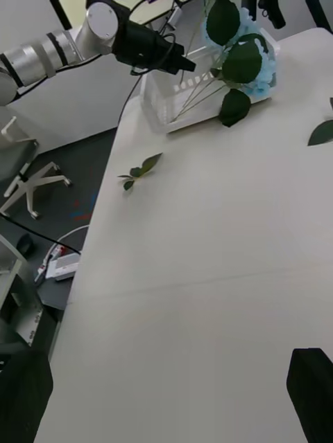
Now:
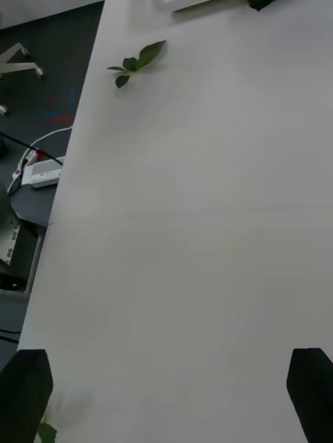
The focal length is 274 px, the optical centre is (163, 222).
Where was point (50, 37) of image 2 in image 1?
[77, 155]
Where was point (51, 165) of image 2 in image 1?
[73, 258]
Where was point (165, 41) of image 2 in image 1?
[162, 154]
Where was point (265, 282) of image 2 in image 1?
[253, 339]
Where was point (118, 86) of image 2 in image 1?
[126, 189]
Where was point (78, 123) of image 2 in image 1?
[95, 219]
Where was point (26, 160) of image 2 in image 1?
[51, 256]
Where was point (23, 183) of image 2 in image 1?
[47, 277]
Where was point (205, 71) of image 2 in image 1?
[193, 172]
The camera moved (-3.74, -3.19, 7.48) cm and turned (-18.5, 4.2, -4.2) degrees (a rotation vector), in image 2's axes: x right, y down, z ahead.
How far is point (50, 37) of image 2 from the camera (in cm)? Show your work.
In image 1: (77, 155)
Lens distortion: too large to triangulate
Depth by eye ≈ 218.2 cm
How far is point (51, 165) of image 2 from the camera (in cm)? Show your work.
In image 1: (73, 258)
Lens distortion: small
With the camera's turn undone = (73, 258) rotated by (18.5, -4.2, 4.2) degrees = (49, 161)
Shift in y = 161 - 165 = -4 px, too small to triangulate
Depth by eye ≈ 149.2 cm
